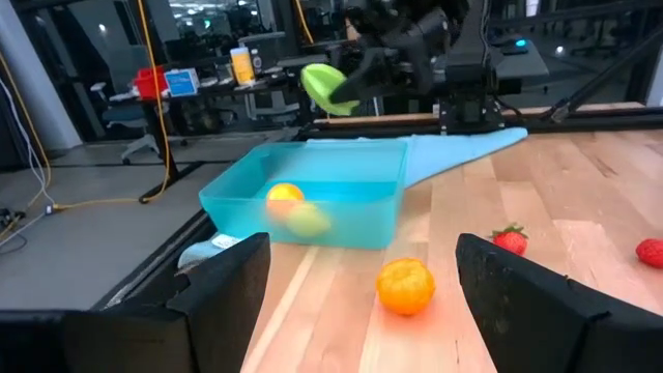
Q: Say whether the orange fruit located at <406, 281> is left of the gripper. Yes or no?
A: No
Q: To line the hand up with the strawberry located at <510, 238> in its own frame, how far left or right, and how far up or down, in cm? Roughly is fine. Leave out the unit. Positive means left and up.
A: (-16, -10)
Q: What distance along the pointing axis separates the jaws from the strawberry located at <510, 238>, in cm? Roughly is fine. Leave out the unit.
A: 20
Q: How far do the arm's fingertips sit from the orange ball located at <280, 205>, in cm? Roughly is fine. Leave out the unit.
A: 29
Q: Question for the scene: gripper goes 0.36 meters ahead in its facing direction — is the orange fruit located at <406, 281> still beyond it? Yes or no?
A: No
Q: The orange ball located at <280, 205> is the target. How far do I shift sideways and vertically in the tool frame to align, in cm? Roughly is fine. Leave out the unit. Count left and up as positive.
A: (7, -9)
